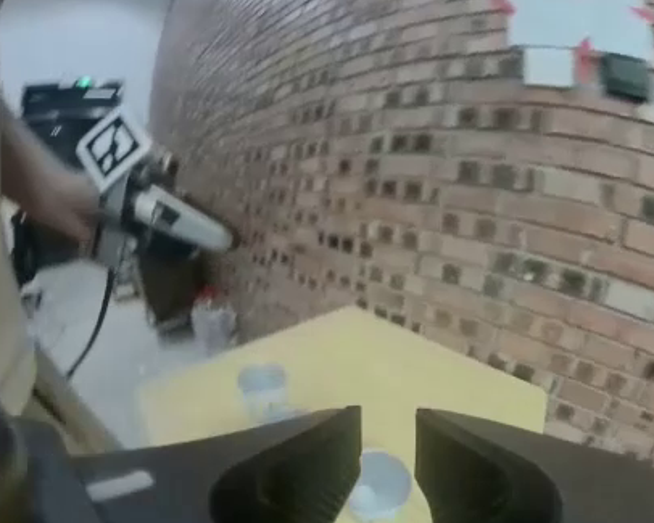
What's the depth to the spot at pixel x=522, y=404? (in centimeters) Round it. 33 cm
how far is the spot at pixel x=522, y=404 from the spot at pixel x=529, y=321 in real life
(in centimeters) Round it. 18 cm
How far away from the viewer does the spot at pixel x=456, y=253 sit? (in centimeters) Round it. 50 cm
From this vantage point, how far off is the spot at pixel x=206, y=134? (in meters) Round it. 1.54 m
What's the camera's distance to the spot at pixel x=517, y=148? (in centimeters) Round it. 37 cm
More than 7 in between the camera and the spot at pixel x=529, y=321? yes
